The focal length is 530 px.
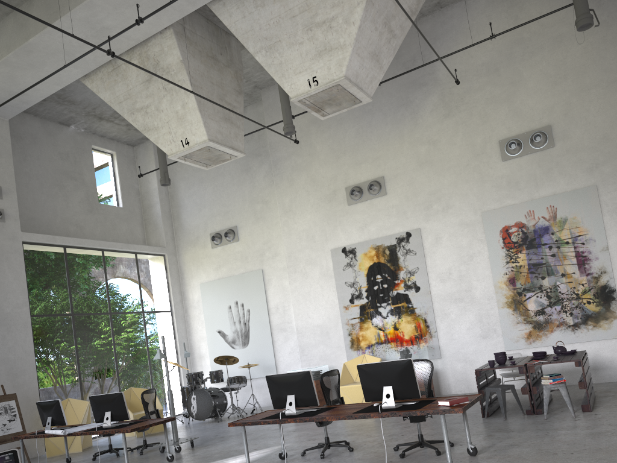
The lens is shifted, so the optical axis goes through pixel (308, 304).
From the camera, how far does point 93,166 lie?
15328 millimetres

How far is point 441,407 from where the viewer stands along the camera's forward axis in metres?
5.77

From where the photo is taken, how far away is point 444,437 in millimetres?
5612

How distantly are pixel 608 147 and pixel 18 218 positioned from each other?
12.7 metres

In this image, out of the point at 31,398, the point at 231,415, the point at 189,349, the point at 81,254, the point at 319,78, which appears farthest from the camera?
the point at 81,254

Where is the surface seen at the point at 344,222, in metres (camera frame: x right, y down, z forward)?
(0.89, -2.05, 13.16)

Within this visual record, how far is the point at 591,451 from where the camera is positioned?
5.77 meters

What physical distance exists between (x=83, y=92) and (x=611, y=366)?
1351 centimetres

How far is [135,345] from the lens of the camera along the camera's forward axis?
34285 millimetres

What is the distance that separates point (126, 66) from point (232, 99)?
2170mm

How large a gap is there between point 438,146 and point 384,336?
14.9 ft

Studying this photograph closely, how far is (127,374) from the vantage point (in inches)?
1341

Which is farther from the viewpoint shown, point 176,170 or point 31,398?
point 176,170

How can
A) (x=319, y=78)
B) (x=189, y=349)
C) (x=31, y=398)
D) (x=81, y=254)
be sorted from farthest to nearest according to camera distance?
(x=81, y=254)
(x=189, y=349)
(x=31, y=398)
(x=319, y=78)

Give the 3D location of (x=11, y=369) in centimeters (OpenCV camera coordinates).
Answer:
(-649, 140, 1156)

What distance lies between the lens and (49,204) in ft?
45.7

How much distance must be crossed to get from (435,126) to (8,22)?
29.1 ft

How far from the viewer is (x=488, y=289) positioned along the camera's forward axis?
1145 cm

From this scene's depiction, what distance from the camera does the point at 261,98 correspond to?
48.7ft

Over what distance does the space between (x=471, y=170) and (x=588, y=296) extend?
3.58m

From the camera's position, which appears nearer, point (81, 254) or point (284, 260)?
point (284, 260)

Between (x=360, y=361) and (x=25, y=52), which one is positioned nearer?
(x=25, y=52)

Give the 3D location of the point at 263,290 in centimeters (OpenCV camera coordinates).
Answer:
(-128, -40, 1493)
